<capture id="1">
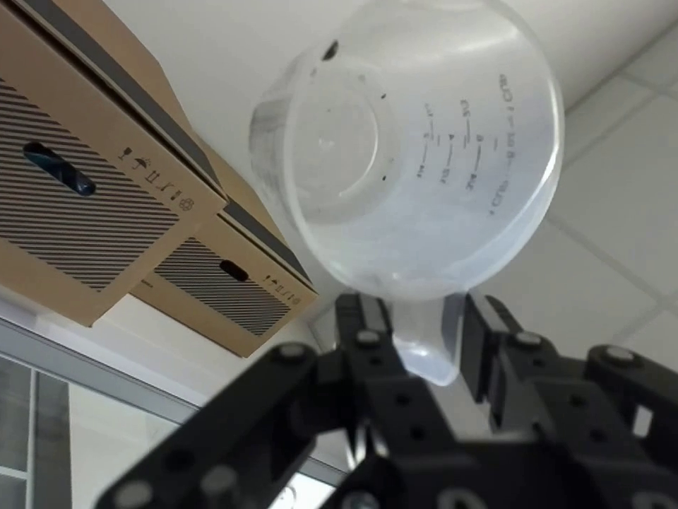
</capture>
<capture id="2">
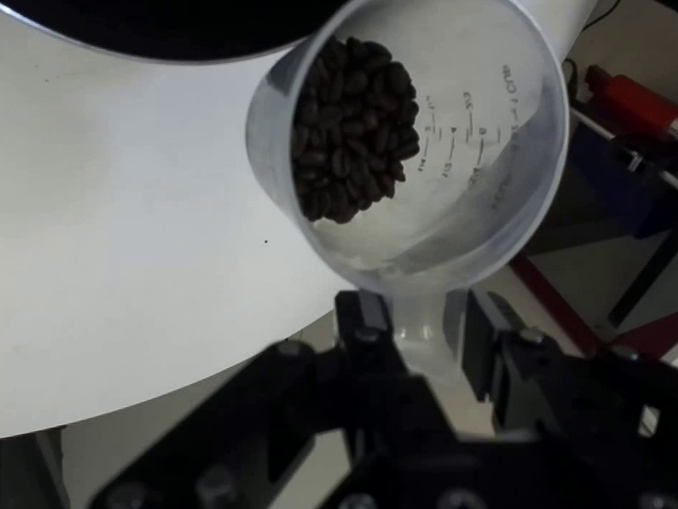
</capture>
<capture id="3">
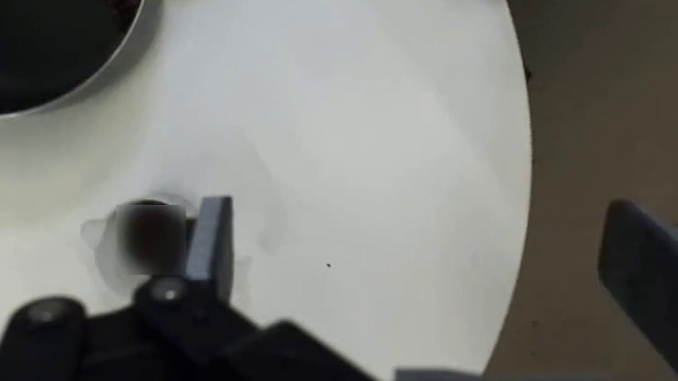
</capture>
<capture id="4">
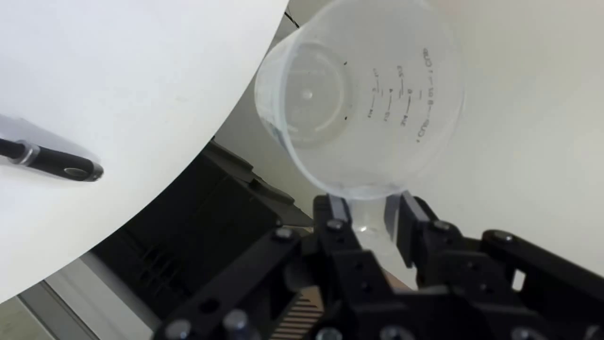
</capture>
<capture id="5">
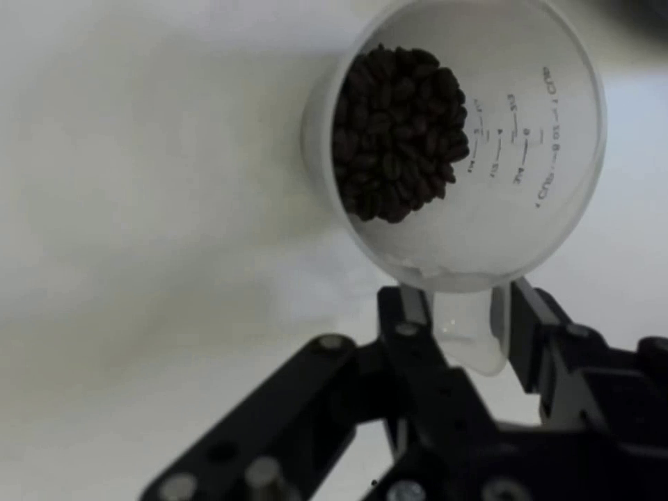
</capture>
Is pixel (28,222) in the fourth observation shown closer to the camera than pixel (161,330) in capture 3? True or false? False.
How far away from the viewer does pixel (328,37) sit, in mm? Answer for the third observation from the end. 590 mm.
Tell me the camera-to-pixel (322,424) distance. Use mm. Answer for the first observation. 120 mm.
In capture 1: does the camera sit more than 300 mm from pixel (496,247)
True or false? False.
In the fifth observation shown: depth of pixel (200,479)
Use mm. 82 mm.
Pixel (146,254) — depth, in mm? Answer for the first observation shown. 736 mm.
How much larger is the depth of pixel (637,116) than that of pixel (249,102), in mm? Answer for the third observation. 815 mm.
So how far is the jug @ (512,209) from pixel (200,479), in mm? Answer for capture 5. 133 mm.
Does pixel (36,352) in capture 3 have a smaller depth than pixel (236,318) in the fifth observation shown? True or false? True.
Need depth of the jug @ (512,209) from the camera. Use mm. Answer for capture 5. 173 mm.
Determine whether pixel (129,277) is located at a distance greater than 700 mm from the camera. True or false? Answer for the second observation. False.
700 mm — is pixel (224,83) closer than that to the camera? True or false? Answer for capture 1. False.
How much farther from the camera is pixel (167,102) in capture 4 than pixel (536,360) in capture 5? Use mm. 331 mm.
